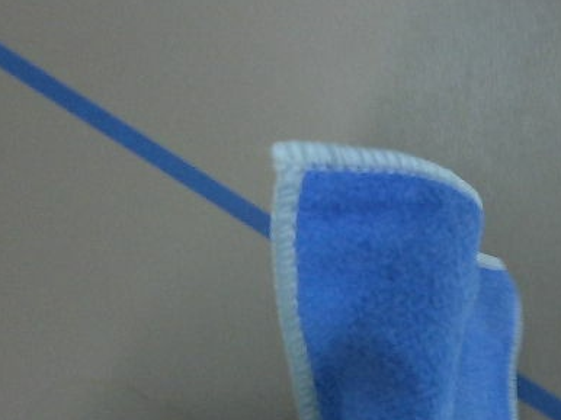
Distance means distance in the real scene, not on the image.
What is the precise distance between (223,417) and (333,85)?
165 millimetres

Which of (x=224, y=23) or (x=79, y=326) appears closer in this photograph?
(x=79, y=326)

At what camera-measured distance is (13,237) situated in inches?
12.68

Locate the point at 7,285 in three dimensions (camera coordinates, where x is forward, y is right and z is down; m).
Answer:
(0.318, -0.122, 0.034)

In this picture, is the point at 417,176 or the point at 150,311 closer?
the point at 417,176

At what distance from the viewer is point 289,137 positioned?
0.329 m

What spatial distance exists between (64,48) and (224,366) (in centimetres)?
17.3

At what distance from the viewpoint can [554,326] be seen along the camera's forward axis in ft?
1.014

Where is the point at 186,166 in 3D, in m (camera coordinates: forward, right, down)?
(0.326, -0.044, -0.021)

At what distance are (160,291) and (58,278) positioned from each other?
0.046 metres

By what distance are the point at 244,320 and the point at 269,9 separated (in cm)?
15.6

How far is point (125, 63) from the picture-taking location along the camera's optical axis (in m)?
0.338

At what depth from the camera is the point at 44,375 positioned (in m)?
0.310

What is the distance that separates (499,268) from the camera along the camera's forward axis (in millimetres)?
313

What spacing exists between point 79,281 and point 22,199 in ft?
0.155

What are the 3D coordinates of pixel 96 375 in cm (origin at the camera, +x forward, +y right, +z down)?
(30.9, -8.0, 7.3)

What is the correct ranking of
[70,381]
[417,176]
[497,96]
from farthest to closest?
[497,96], [70,381], [417,176]

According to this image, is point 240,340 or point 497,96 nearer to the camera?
point 240,340

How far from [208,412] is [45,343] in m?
0.078

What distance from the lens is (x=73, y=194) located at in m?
0.325

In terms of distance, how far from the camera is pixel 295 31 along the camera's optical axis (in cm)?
33.9

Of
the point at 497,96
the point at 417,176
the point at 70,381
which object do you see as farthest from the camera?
the point at 497,96

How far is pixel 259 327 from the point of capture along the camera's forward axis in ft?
1.023
